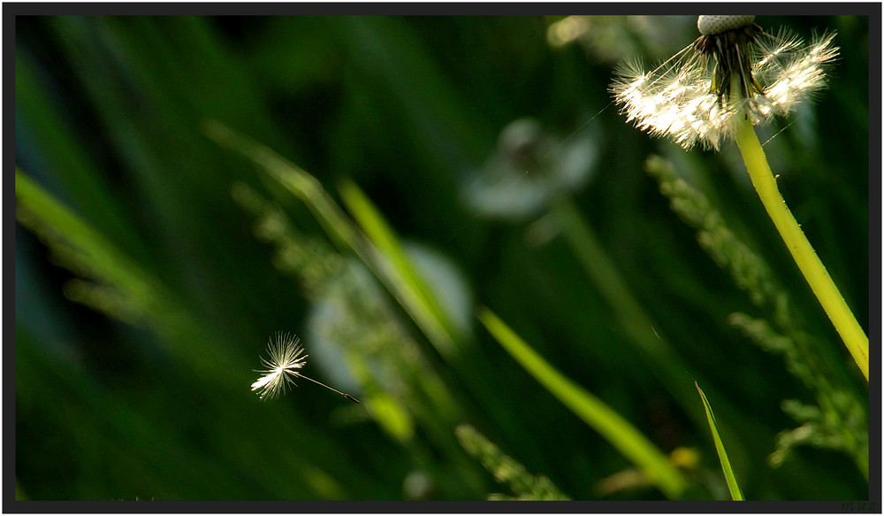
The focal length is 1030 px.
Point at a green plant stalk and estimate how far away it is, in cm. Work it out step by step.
Position in the image: (802, 246)
Opposite edges: (740, 117), (867, 381)
Apparent size = sqrt((867 - 740)**2 + (381 - 117)**2) = 293 px
True size ~ 5.0 cm
Distance = focal length * true size / apparent size = 1030 * 5.0 / 293 = 17.6 cm
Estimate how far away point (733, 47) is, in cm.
17.9
